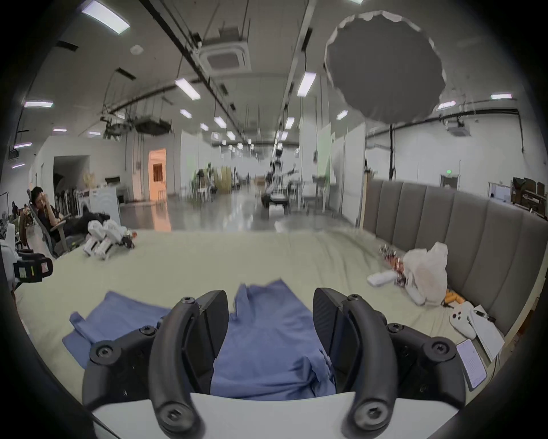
Between the spot at pixel (152,114) and the spot at pixel (230,305), which is nearer the lens? the spot at pixel (230,305)
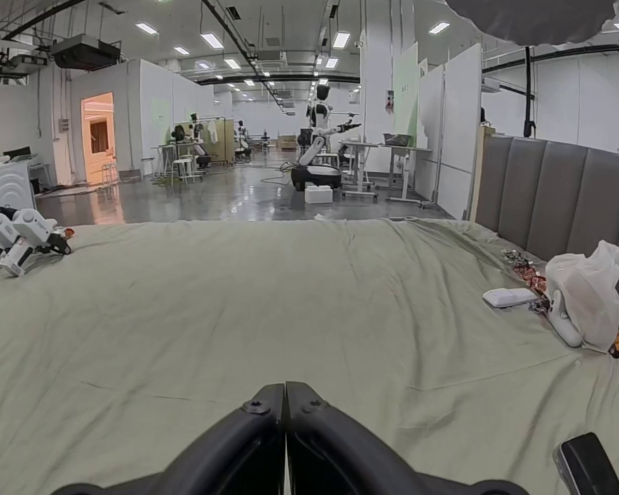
Between the spot at pixel (135,67) and the spot at pixel (327,47), which is nearer the lens? the spot at pixel (135,67)
